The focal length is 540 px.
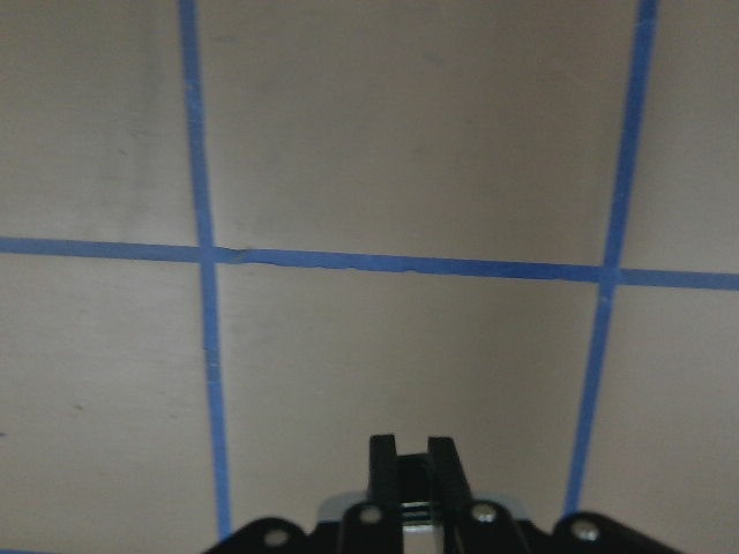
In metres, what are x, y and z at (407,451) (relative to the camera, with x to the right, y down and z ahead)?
(0.023, 0.116, 0.358)

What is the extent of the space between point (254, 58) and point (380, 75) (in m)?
0.068

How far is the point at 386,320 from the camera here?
33.1 cm

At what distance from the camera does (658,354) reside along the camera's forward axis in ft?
1.080

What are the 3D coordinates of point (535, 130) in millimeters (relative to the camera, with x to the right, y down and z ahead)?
(89, -80, 294)

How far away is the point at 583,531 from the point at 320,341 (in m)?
0.245

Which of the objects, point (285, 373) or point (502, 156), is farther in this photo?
point (285, 373)

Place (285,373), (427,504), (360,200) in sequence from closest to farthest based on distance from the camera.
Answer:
(427,504), (360,200), (285,373)

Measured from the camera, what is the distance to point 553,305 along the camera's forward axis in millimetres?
323

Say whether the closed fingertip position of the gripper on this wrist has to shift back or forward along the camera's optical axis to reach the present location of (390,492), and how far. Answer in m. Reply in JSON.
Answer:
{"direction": "back", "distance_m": 0.035}

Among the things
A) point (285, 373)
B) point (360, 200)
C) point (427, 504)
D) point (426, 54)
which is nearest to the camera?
point (427, 504)

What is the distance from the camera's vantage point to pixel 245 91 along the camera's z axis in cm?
29.5

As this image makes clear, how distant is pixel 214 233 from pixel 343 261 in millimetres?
79

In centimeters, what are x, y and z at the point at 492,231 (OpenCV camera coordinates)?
(7.0, -2.7, 31.1)

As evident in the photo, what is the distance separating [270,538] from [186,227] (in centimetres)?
24.7

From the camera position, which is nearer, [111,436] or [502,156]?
[502,156]

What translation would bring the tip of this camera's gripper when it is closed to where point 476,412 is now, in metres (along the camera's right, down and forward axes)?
(0.056, 0.030, 0.187)

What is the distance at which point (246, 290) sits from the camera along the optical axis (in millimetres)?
329

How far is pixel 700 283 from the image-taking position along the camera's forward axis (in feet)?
1.032

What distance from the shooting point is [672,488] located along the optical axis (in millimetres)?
357

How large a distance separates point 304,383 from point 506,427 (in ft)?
0.440

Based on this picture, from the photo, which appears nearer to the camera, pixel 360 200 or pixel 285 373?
pixel 360 200

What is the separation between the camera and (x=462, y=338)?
13.08 inches

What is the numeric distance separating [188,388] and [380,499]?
261mm

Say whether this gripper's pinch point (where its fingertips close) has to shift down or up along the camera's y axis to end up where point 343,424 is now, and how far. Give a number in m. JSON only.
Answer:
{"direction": "down", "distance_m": 0.039}

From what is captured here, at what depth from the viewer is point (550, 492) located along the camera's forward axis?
0.362 metres

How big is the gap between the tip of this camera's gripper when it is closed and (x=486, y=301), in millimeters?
179
